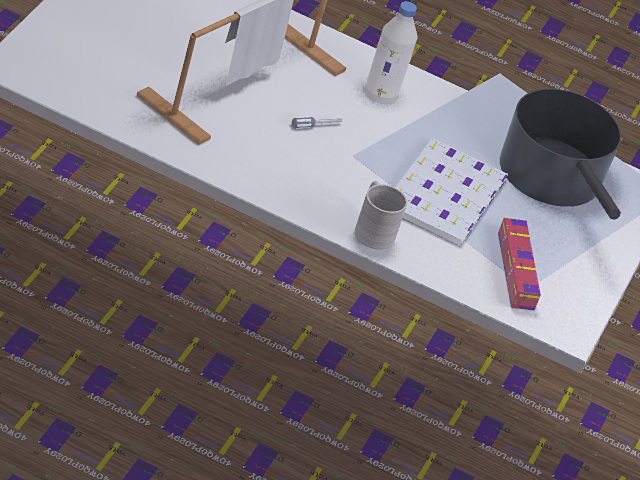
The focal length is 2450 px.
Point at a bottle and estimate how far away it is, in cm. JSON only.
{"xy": [392, 56], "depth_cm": 447.8}
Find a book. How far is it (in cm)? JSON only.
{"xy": [448, 191], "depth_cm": 437.7}
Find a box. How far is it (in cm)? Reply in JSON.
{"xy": [519, 264], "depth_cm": 423.6}
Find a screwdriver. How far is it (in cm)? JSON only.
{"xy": [310, 122], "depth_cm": 443.3}
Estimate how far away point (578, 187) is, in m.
4.42
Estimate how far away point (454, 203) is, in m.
4.36
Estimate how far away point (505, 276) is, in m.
4.26
